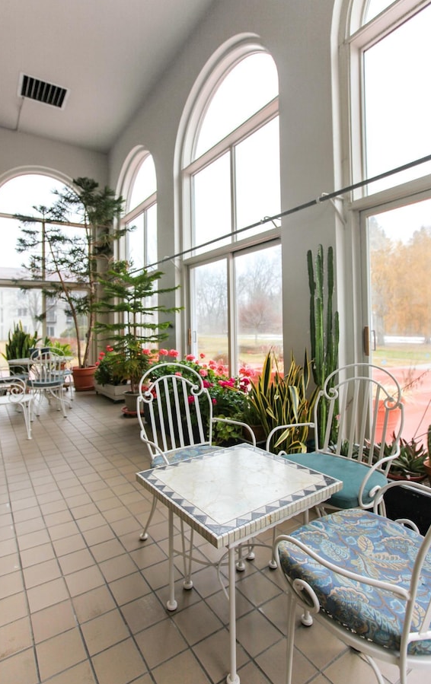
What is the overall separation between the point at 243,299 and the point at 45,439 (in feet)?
8.48

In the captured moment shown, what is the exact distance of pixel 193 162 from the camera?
4.49 metres

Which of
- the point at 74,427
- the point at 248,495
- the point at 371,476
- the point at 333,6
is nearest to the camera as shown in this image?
the point at 248,495

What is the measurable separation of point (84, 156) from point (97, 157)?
0.87 ft

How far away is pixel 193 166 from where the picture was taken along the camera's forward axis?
4535 millimetres

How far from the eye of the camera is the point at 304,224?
9.08 feet

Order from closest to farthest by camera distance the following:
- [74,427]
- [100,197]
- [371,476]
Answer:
[371,476] < [74,427] < [100,197]

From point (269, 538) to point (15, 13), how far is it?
5.66m

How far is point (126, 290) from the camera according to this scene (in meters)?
4.66

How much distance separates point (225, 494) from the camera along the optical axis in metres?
1.25

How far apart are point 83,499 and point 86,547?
566 mm

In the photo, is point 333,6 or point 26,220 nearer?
point 333,6

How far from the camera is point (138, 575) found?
68.3 inches

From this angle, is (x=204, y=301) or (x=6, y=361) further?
(x=6, y=361)

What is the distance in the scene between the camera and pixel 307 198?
2.74 metres

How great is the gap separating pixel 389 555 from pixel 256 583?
0.85 m

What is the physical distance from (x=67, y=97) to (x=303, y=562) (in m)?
6.57

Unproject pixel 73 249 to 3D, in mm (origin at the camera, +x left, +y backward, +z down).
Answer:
(2535, -6171, -1668)

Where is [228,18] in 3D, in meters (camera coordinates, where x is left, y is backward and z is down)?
(-0.13, -3.50, -3.36)

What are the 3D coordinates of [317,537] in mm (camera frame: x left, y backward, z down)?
(-329, -1181, 633)

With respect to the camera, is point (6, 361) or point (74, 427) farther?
point (6, 361)

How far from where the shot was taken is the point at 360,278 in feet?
8.24

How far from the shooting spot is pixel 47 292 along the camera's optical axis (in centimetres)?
611
